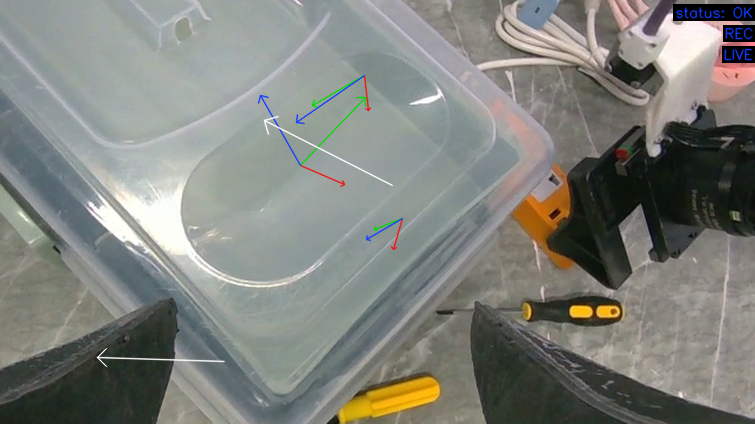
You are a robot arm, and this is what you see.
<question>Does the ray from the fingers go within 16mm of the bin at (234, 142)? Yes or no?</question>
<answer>No.</answer>
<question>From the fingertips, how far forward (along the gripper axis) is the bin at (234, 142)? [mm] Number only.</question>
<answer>86</answer>
